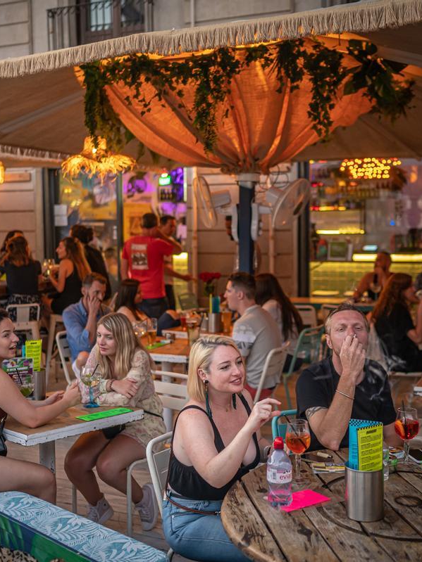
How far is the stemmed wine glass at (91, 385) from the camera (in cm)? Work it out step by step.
Edges: (90, 369), (90, 407)
Real span ≈ 21.6 cm
Apparent span = 407 − 369 = 38 px
Focal length ≈ 730 px
Distance from the camera = focal length × real span ÷ apparent span = 730 × 21.6 ÷ 38 = 414.9 cm
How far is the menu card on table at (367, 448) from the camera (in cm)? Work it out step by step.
Edges: (364, 420), (364, 471)
Real span ≈ 16.2 cm
Apparent span = 471 − 420 = 51 px
Distance from the camera = focal length × real span ÷ apparent span = 730 × 16.2 ÷ 51 = 231.9 cm
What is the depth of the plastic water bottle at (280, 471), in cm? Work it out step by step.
Edges: (279, 437), (279, 506)
Real span ≈ 23.3 cm
Apparent span = 506 − 437 = 69 px
Distance from the camera = focal length × real span ÷ apparent span = 730 × 23.3 ÷ 69 = 246.5 cm
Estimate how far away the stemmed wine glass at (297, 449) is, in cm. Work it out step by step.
Edges: (297, 418), (297, 485)
Real span ≈ 24.6 cm
Apparent span = 485 − 418 = 67 px
Distance from the camera = focal length × real span ÷ apparent span = 730 × 24.6 ÷ 67 = 268.0 cm
